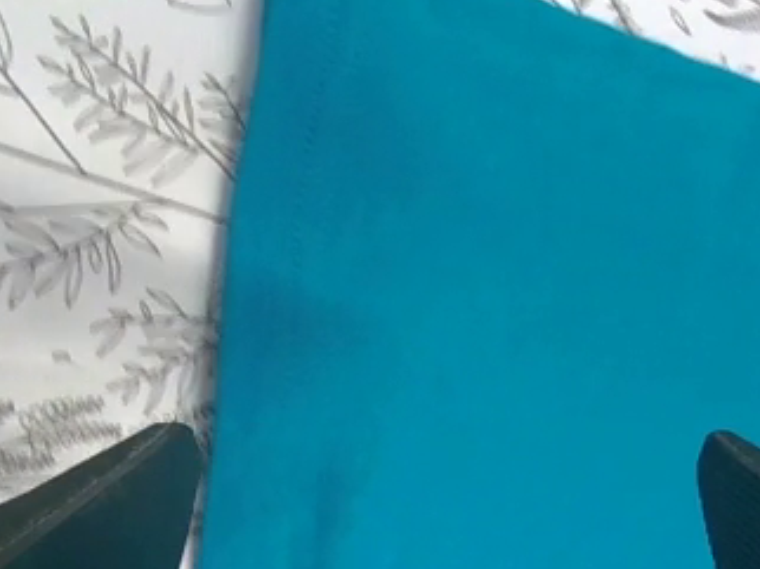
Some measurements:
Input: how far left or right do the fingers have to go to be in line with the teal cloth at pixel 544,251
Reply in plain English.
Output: In the left-right direction, the teal cloth at pixel 544,251 is displaced from the claw by 0.024 m right.
